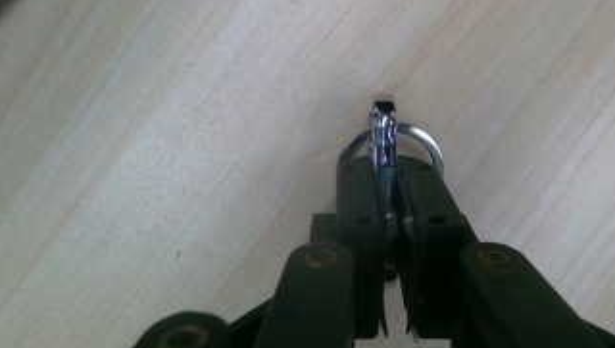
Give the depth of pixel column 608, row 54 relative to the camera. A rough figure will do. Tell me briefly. 12 cm from the camera.
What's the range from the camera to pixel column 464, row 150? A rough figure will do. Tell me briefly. About 12 cm.
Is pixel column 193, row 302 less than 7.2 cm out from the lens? nope
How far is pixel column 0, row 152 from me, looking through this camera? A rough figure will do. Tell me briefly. That's 12 cm.
